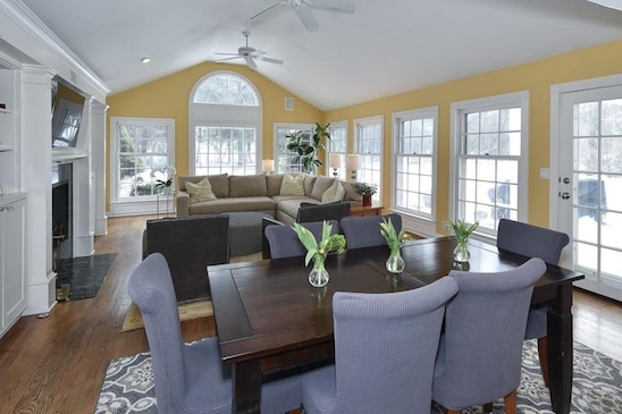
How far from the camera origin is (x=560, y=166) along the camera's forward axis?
3.90 m

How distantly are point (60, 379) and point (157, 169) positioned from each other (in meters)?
6.54

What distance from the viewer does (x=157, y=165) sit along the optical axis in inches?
333

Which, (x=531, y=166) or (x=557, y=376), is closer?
(x=557, y=376)

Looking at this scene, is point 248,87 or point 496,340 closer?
point 496,340

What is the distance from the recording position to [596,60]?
3552 mm

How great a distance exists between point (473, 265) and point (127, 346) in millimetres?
2426

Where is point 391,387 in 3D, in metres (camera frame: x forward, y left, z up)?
(1.25, -0.26, -0.59)

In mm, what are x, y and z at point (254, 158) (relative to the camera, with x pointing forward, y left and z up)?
(9129, 1279, 1115)

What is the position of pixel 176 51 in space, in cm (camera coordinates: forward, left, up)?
(651, 215, 250)

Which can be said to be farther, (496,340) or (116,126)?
(116,126)

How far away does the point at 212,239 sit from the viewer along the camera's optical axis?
11.3 ft

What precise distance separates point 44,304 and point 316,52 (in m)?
5.05

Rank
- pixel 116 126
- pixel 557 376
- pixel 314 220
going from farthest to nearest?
pixel 116 126 → pixel 314 220 → pixel 557 376

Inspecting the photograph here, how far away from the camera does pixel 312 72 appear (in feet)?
24.0

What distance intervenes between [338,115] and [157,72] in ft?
12.2

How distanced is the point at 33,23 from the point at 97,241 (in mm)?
3600

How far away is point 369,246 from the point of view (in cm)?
258

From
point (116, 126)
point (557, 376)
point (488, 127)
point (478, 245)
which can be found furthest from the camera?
point (116, 126)

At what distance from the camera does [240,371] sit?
1.27 meters

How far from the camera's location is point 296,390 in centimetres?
152

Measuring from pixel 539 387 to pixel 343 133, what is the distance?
6.98 metres

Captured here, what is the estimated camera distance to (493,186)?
16.0 ft
